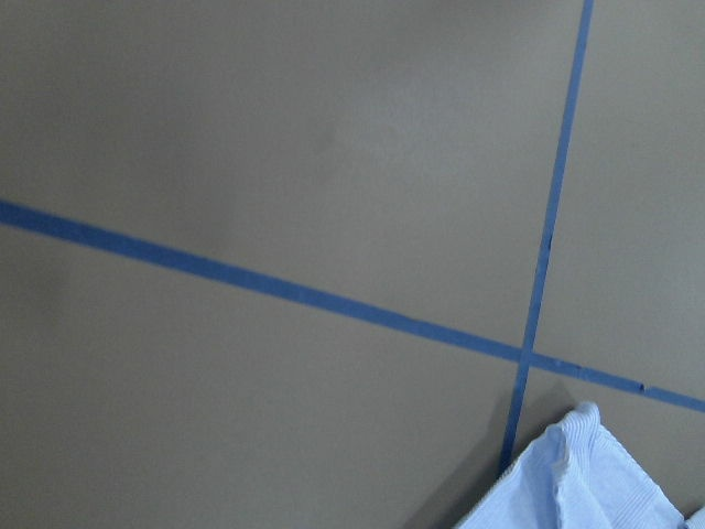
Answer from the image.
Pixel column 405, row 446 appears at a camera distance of 28.4cm.
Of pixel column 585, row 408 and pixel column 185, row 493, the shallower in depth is pixel column 185, row 493.
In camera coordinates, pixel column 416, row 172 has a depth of 28.7cm.
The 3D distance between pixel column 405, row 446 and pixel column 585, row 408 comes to 13.6cm.
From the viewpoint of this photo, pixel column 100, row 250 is 21.9cm away.
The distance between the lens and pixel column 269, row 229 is 25.1cm.
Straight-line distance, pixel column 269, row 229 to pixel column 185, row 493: 12.9cm.
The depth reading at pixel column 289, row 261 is 25.5cm.
